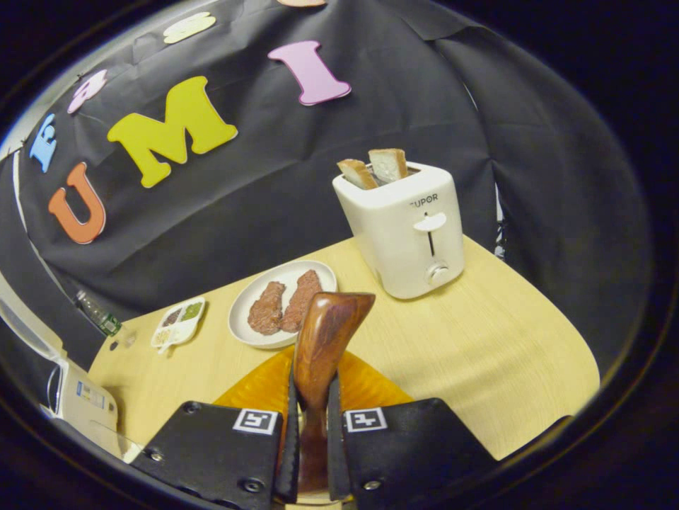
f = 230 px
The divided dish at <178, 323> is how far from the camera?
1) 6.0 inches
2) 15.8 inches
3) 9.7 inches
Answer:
2) 15.8 inches
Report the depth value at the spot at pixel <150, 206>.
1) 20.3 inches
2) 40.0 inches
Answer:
1) 20.3 inches
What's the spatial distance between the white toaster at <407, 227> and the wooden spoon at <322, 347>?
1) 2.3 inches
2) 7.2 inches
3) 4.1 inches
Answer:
2) 7.2 inches
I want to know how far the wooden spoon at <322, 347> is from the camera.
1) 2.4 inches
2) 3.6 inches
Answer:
2) 3.6 inches
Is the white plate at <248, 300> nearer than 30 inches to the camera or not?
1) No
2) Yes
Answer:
2) Yes
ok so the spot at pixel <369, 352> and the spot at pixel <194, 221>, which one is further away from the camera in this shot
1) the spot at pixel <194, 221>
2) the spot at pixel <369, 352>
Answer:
1) the spot at pixel <194, 221>
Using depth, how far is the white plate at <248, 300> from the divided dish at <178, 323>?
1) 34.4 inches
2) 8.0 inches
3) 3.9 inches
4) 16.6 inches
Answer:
2) 8.0 inches
